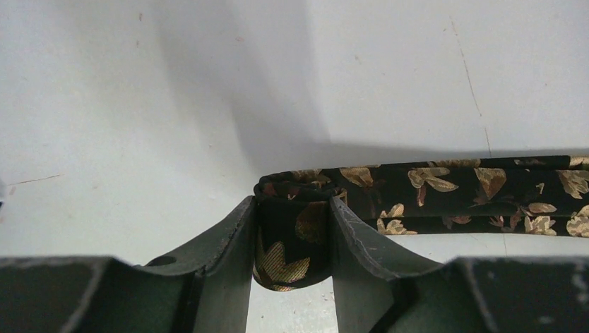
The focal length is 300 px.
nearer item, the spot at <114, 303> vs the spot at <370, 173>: the spot at <114, 303>
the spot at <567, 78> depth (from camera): 200 mm
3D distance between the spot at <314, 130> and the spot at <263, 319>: 132 mm
